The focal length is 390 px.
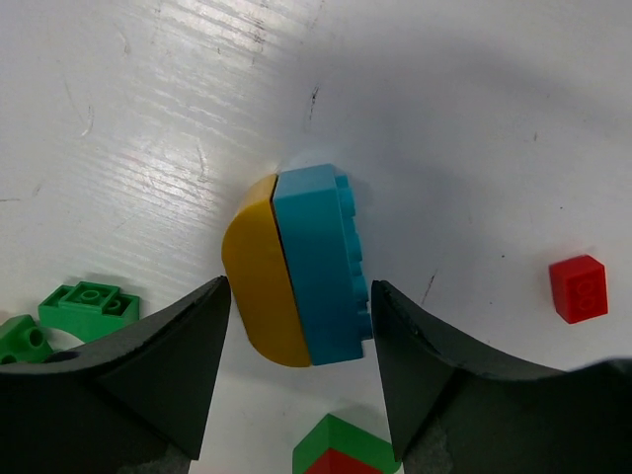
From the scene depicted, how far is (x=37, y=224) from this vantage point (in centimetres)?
14.9

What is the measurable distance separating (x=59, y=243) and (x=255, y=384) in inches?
4.08

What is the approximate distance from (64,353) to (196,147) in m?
0.083

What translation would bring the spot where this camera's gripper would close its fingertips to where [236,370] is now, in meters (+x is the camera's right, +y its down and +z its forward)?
(-0.030, 0.043, 0.029)

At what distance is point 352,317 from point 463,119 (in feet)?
0.260

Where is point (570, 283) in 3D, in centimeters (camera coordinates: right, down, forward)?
(10.1, 1.8, 15.1)

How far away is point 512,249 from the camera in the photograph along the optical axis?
15.5 cm

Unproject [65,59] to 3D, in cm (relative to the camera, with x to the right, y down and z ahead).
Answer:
(-8.3, -6.0, 12.7)

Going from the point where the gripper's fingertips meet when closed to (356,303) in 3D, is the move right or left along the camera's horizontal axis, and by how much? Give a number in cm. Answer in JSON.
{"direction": "right", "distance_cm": 2.0}

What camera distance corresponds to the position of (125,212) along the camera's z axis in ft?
0.485

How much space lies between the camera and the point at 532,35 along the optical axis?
125 mm

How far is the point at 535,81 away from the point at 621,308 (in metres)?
0.109

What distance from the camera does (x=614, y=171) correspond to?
143 millimetres

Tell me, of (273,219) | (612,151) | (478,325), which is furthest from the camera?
(478,325)

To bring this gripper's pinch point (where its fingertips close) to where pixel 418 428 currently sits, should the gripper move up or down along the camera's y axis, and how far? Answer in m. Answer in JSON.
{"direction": "down", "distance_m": 0.022}

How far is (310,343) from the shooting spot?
0.434 feet

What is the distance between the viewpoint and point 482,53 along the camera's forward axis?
5.00 inches

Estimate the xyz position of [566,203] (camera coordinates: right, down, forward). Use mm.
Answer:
(97, -14, 148)

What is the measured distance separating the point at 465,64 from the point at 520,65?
1.9 cm

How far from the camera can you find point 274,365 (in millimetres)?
177

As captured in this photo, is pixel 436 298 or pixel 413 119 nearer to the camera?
pixel 413 119

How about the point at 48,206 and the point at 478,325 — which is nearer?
the point at 48,206

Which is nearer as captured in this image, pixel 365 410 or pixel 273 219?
pixel 273 219

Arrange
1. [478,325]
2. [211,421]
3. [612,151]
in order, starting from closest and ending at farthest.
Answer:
[612,151], [478,325], [211,421]

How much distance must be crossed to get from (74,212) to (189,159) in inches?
2.01

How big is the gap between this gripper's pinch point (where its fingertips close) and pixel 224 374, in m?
0.065

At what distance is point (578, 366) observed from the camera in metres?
0.179
